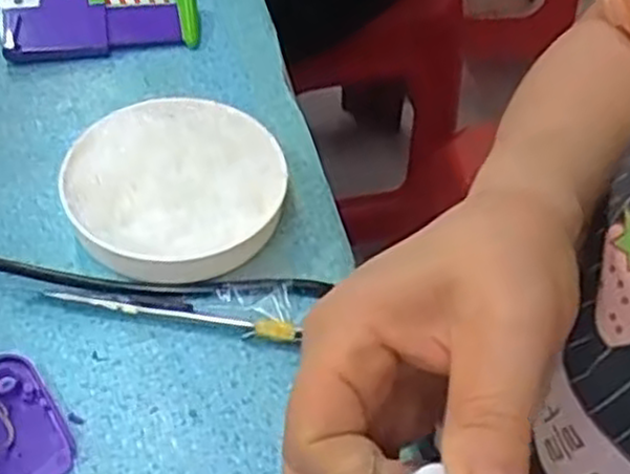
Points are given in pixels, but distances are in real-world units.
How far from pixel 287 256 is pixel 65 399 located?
123 millimetres

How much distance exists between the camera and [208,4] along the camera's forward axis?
19.83 inches

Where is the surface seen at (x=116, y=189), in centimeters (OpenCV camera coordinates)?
(-9.7, -2.3, 37.8)

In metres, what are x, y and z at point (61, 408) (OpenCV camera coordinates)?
(-0.109, 0.074, 0.326)

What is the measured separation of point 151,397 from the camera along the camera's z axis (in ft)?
1.083

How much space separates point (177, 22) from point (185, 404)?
0.256m

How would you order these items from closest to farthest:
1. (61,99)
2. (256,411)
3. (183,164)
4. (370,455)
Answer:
(370,455)
(256,411)
(183,164)
(61,99)

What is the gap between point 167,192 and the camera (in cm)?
38.4

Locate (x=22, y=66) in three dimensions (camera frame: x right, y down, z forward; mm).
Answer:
(-173, -101, 452)

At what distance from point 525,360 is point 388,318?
37mm

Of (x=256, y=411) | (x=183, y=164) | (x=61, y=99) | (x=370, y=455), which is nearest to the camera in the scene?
(x=370, y=455)

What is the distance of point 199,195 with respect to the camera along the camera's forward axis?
1.264ft

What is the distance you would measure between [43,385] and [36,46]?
219mm

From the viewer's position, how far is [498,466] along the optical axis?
0.203m

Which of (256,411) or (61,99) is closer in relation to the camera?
(256,411)

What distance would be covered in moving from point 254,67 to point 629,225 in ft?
0.831

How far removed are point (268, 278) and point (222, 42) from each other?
0.605 feet

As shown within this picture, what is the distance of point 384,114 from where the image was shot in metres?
1.513

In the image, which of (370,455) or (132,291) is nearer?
(370,455)

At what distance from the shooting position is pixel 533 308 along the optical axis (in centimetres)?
22.0

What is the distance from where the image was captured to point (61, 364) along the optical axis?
339mm

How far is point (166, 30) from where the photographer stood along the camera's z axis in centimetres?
48.0
